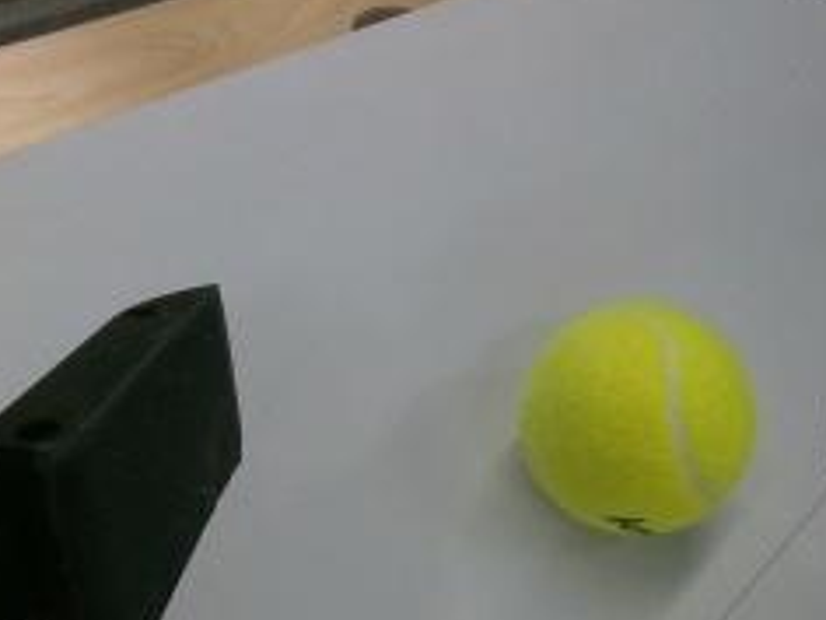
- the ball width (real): 6.3 cm
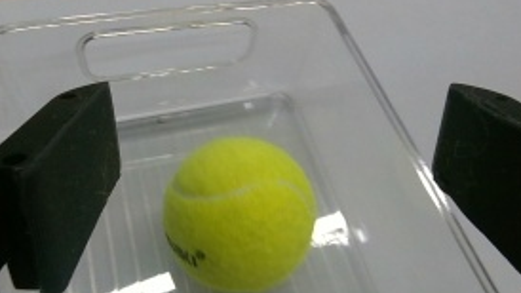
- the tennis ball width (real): 6.0 cm
